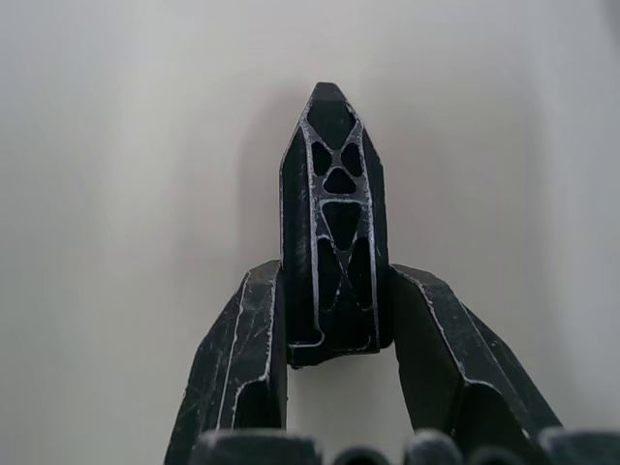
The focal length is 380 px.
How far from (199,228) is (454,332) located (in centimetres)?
7.7

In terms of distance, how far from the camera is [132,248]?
0.368ft

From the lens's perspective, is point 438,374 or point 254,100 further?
point 254,100

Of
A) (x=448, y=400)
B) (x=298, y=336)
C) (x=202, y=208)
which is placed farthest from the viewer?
(x=202, y=208)

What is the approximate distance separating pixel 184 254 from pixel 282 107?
0.055 m

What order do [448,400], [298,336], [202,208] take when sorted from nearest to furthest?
1. [448,400]
2. [298,336]
3. [202,208]

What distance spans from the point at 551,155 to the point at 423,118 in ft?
0.135

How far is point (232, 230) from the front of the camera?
4.41 inches

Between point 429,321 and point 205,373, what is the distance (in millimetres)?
40

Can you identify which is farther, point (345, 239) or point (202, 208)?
point (202, 208)

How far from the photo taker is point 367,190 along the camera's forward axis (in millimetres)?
90

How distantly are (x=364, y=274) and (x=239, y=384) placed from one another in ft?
0.128

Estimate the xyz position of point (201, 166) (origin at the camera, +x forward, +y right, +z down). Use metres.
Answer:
(0.118, -0.035, -0.021)

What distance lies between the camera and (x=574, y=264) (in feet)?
0.361

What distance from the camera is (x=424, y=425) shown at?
0.070 m

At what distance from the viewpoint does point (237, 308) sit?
71 millimetres

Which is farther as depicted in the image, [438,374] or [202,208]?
[202,208]

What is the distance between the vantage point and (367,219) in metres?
0.088

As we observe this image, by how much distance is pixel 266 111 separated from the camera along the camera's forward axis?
121mm

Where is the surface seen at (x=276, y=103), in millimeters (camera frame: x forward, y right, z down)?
(122, -12, -41)

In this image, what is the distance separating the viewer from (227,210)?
11.4 cm

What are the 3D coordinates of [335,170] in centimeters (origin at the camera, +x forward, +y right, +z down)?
(9.0, 0.5, -1.5)

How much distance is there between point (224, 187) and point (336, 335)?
0.058m
